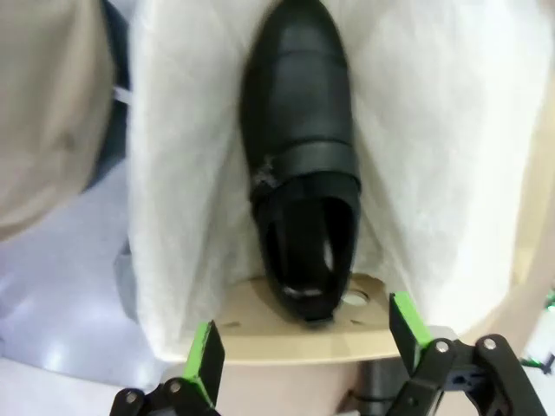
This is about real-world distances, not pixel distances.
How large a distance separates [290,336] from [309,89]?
0.17m

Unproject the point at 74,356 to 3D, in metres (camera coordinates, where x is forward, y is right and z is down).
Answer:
(1.394, -1.198, 0.752)

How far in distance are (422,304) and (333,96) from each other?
0.527 feet

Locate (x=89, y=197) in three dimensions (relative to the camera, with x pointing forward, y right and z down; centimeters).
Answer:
(111.4, -79.8, -11.4)

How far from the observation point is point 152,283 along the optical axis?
0.17 metres

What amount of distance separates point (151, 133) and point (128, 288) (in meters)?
0.87

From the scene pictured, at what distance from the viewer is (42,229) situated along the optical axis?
3.730 feet

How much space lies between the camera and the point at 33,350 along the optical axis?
1.37m

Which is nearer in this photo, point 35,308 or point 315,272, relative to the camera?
point 315,272

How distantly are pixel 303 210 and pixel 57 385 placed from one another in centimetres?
213.2

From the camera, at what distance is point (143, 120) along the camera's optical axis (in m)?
0.14

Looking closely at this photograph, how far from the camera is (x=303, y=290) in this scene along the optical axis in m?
0.22

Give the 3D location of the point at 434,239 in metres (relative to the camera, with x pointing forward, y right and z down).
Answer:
(0.199, 0.103, 0.010)

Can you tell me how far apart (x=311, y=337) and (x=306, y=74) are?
18.0 centimetres

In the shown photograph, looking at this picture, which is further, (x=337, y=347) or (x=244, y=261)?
(x=244, y=261)

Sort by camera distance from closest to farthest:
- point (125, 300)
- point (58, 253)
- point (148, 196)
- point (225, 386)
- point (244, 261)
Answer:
point (148, 196) < point (244, 261) < point (225, 386) < point (125, 300) < point (58, 253)

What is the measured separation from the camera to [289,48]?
0.16 meters

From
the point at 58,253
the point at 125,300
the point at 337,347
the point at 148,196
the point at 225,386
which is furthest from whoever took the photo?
the point at 58,253

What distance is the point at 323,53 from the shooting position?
0.17 meters

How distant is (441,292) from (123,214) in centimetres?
121.4

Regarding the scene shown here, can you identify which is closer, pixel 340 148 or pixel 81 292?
pixel 340 148

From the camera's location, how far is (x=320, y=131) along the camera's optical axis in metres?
0.18

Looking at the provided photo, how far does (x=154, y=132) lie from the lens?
14.5cm
